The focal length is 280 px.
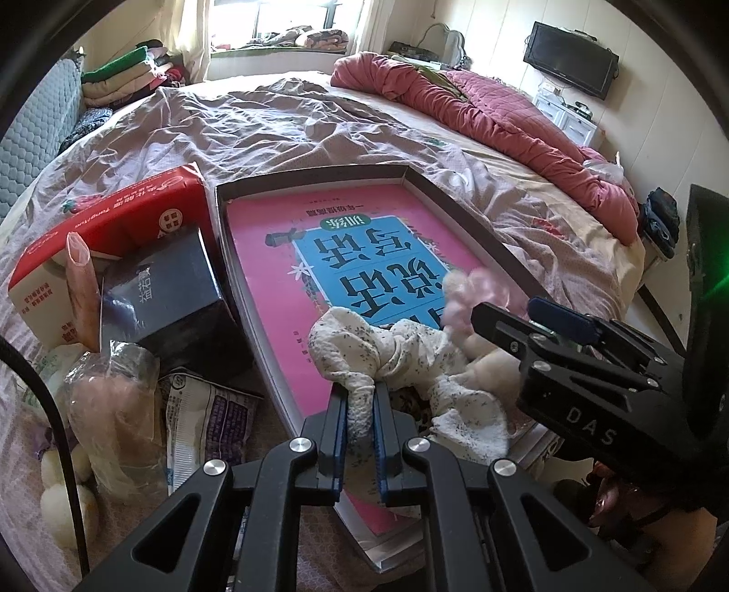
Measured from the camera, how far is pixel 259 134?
38.1cm

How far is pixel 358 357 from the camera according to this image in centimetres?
11.7

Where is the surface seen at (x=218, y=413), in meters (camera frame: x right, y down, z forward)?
(-0.072, 0.047, 0.122)

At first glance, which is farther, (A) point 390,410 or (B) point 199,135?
(B) point 199,135

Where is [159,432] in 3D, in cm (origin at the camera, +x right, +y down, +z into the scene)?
(-8.8, 5.0, 9.1)

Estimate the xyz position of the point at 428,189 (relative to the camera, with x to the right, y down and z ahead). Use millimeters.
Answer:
(76, -146, 288)

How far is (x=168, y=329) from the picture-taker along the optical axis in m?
0.106

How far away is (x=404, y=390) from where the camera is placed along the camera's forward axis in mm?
131

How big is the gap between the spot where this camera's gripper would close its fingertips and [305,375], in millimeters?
43

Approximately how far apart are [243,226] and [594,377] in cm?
26.3

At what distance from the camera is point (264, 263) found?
0.203 meters

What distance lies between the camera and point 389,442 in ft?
0.260

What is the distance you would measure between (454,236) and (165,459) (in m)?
0.298

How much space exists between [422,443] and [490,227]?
0.289 meters

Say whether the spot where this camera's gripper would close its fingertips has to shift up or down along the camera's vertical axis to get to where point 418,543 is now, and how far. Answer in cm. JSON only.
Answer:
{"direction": "down", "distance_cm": 6.6}

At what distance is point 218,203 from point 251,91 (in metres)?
0.675

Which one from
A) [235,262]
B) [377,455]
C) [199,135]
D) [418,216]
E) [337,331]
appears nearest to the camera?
[377,455]

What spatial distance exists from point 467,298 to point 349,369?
0.104m

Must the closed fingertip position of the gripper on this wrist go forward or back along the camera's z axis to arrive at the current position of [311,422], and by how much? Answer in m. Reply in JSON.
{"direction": "back", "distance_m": 0.039}

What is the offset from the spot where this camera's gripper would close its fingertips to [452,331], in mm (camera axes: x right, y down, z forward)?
(59, -26, 43)

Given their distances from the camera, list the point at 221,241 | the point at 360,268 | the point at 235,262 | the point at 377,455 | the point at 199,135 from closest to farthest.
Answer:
the point at 377,455
the point at 221,241
the point at 235,262
the point at 360,268
the point at 199,135

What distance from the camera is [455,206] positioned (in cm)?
26.7

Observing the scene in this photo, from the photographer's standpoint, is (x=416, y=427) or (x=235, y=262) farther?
(x=235, y=262)

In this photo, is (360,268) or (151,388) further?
(360,268)

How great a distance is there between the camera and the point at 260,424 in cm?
14.0

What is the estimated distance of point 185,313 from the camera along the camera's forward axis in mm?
109

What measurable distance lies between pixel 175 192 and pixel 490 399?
210mm
